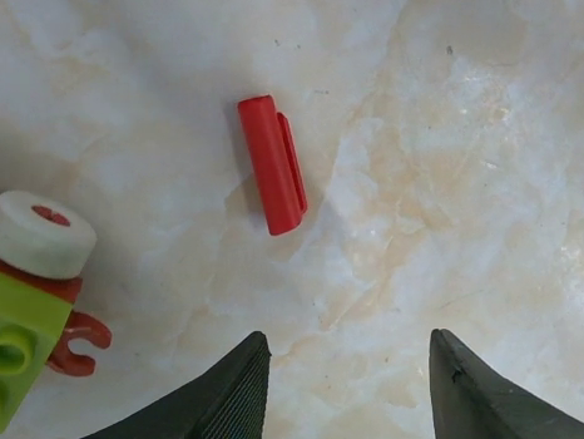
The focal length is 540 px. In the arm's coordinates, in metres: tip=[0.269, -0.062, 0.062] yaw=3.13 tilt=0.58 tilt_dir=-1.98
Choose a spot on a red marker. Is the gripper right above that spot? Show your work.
Red marker: pixel (265, 123)
Where the gripper would land: (314, 282)
Offset right in the picture ≈ -0.017 m
Offset up in the picture ≈ 0.057 m
Picture right, in the arm's axes = (cos(yaw), sin(yaw)) = (cos(3.13), sin(3.13)) = (-1.000, 0.012)
Picture up, in the arm's axes = (-sin(yaw), cos(yaw)) = (-0.012, -1.000)
Move = offset right × picture right + offset up × picture up = -0.017 × (-1.000, 0.012) + 0.057 × (-0.012, -1.000) = (0.016, -0.057) m
New position = tip + move = (0.269, -0.062) + (0.016, -0.057) = (0.285, -0.119) m
Length of the move = √(0.016² + (-0.057)²) = 0.059 m
Lined up (within 0.02 m)? 0.059 ≥ 0.02, so no
